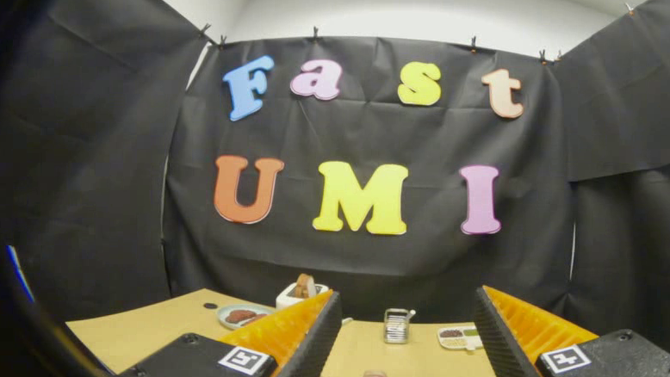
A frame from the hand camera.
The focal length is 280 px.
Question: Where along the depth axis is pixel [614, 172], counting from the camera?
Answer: 25.1 inches

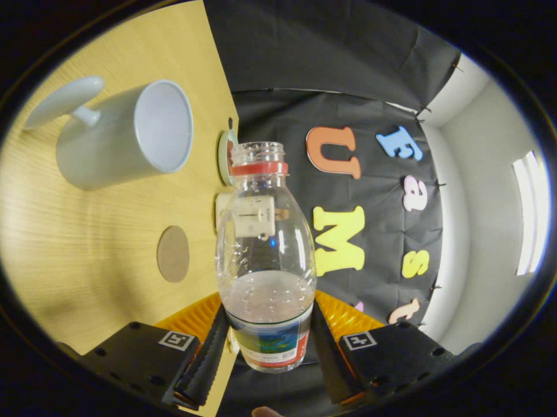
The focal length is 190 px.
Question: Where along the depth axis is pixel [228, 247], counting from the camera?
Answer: 3.6 inches

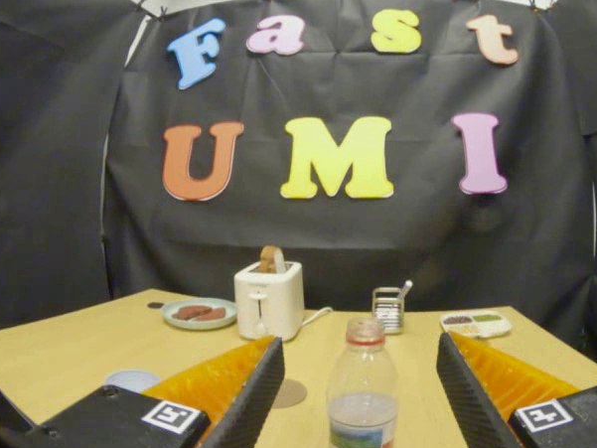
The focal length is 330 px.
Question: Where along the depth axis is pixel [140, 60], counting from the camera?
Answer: 50.0 inches

